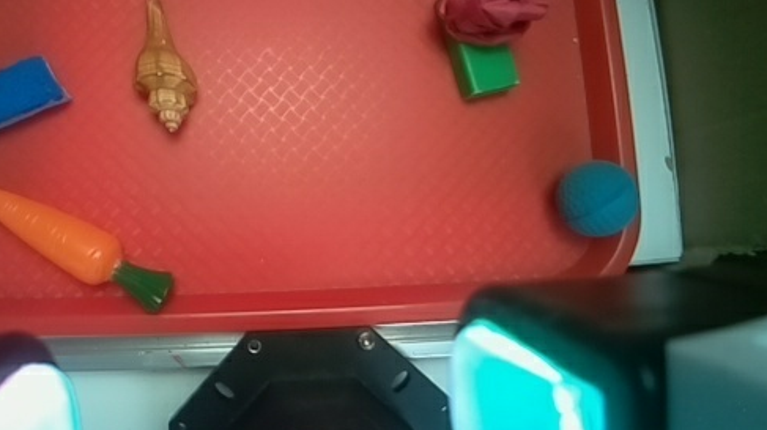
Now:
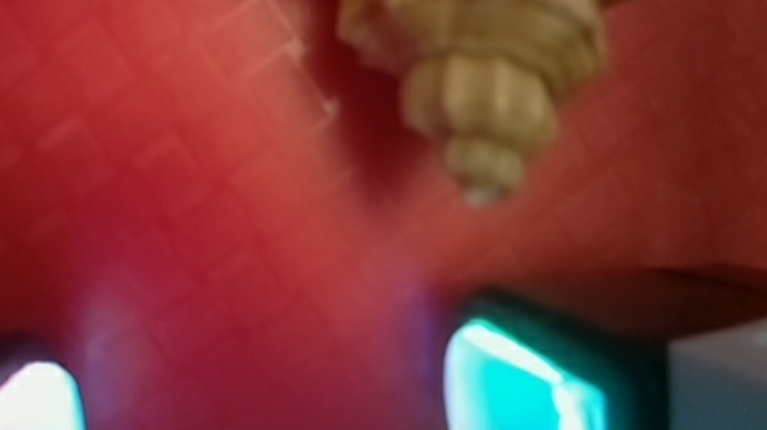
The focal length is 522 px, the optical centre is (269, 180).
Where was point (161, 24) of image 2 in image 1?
[121, 116]
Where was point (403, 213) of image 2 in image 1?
[178, 142]
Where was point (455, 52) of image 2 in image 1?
[161, 110]
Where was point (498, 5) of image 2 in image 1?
[163, 102]
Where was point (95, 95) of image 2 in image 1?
[110, 133]
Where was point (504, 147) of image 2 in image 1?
[172, 121]
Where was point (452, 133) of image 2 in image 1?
[165, 121]
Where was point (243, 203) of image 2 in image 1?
[145, 148]
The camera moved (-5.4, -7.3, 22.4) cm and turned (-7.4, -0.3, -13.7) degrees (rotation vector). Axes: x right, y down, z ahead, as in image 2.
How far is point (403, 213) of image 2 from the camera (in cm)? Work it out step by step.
Match in image 1: (178, 142)
Lens distortion: small
With the camera's turn undone = (178, 142) rotated by (7.4, 0.3, 13.7) degrees = (199, 53)
Shift in x = 199 − 403 = -204 px
Pixels from centre = 199 − 269 = -70 px
Depth = (focal length × move right − pixels from centre × move ahead) / shift = (522 × (-5.4) − (-70) × 22.4) / (-204) = (-2818.8 − (-1568)) / (-204) = -1250.8 / (-204) = 6.1 cm
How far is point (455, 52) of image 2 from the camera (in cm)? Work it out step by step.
Match in image 1: (161, 110)
Lens distortion: small
With the camera's turn undone = (161, 110) rotated by (7.4, 0.3, 13.7) degrees = (189, 16)
Shift in x = 189 − 455 = -266 px
Pixels from centre = 189 − 269 = -80 px
Depth = (focal length × move right − pixels from centre × move ahead) / shift = (522 × (-5.4) − (-80) × 22.4) / (-266) = (-2818.8 − (-1792)) / (-266) = -1026.8 / (-266) = 3.9 cm
